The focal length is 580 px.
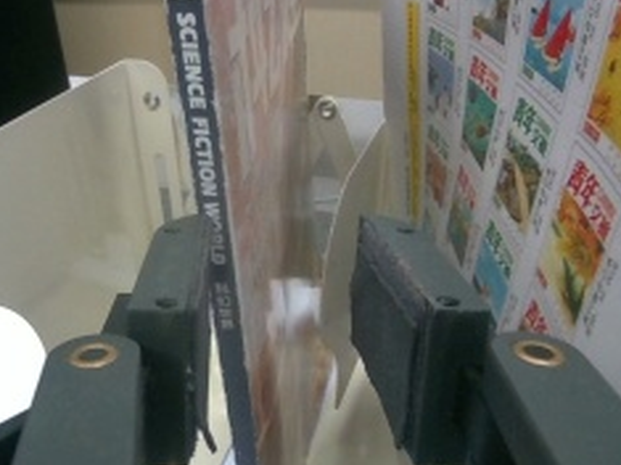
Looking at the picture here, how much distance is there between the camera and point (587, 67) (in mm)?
116

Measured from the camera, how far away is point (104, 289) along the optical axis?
311mm

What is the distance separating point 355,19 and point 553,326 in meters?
1.417

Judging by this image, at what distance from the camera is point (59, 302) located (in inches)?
10.78

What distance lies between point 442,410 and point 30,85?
146.6 cm

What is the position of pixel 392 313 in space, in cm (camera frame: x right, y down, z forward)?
(1.2, 1.2, 8.8)

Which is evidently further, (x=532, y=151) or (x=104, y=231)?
(x=104, y=231)

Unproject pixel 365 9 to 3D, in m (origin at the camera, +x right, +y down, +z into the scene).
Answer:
(0.130, -0.540, 1.408)

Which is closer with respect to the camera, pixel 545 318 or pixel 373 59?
pixel 545 318

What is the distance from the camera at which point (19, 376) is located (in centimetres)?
33.0

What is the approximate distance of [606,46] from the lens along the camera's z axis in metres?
0.109

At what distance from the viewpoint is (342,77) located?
60.05 inches

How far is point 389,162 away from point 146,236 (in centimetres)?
15.8

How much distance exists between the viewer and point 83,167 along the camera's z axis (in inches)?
10.80

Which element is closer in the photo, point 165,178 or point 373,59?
point 165,178

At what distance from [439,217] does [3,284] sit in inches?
7.16

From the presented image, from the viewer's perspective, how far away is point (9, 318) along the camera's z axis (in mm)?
371

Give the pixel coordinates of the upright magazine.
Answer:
(255, 170)
